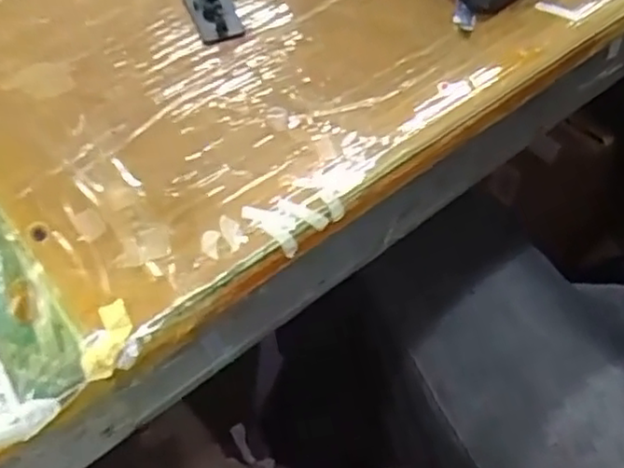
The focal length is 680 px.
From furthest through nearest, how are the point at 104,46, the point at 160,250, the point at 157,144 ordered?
1. the point at 104,46
2. the point at 157,144
3. the point at 160,250

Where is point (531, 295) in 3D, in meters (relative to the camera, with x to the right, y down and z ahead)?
(0.144, 0.040, 0.445)

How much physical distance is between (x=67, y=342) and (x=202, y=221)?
61mm

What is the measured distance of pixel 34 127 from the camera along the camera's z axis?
0.273 m

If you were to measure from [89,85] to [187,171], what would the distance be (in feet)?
0.214

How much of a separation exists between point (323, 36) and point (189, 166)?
91 mm

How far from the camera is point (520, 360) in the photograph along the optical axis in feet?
1.404

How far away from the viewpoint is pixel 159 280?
230 millimetres

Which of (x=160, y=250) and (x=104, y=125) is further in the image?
(x=104, y=125)

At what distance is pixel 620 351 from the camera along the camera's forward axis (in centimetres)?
43.3

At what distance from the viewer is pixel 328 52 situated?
29.5 cm

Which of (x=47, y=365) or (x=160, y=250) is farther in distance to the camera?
(x=160, y=250)

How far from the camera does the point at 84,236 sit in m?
0.242

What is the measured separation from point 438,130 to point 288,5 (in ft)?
0.320

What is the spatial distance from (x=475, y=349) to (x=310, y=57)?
0.235 meters

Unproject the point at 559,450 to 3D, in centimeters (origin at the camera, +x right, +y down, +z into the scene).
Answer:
(13.9, 12.2, 38.1)

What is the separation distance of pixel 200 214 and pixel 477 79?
0.428ft

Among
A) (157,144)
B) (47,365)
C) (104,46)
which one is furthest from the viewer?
(104,46)

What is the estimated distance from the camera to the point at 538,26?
0.307 metres

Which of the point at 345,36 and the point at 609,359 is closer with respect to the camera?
the point at 345,36

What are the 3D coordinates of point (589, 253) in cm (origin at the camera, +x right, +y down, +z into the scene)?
(36.6, 2.5, 89.3)

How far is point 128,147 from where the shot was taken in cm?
26.5

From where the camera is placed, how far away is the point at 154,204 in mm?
248
